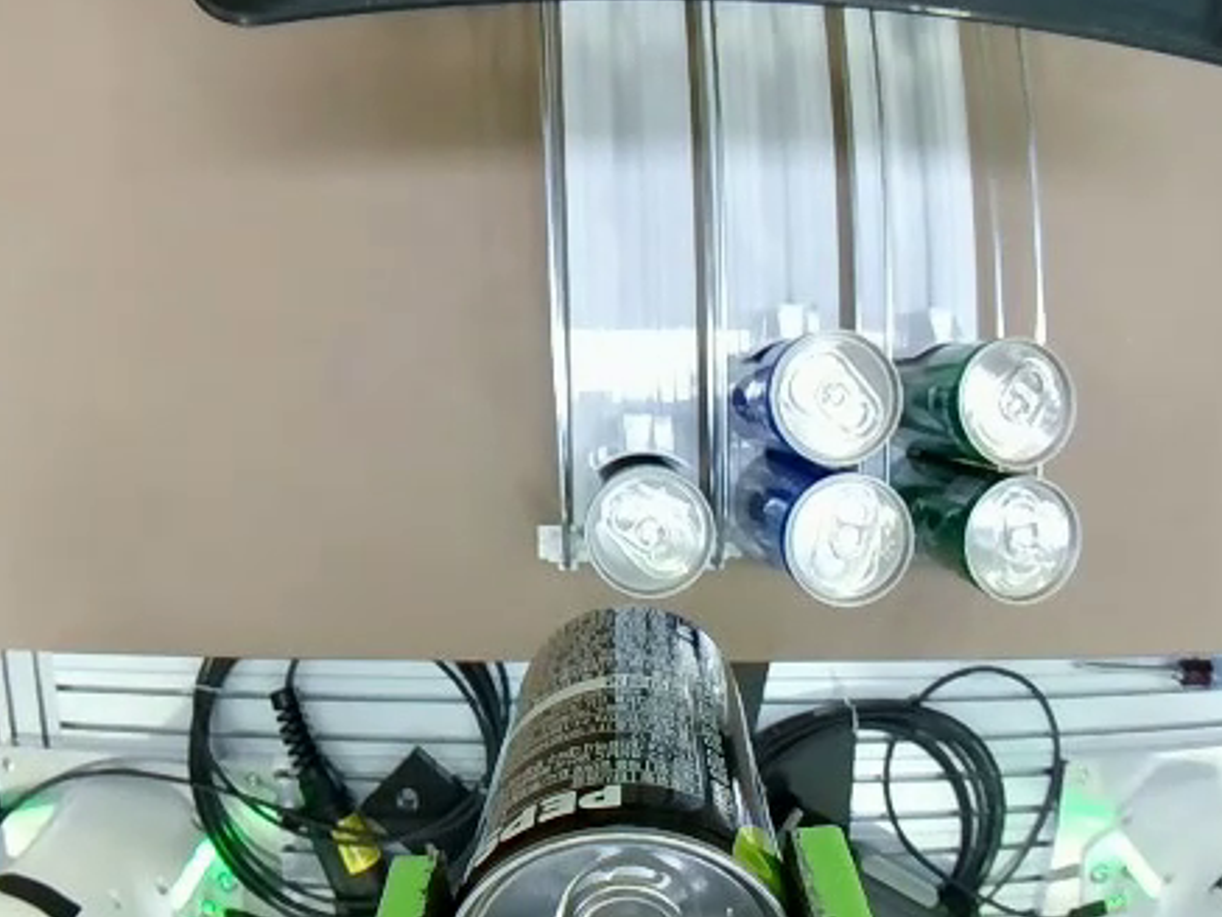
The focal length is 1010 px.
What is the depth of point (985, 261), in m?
0.48
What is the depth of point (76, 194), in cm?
49.8
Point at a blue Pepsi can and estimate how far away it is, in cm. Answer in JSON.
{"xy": [834, 532], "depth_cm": 37.7}
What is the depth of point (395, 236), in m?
0.50
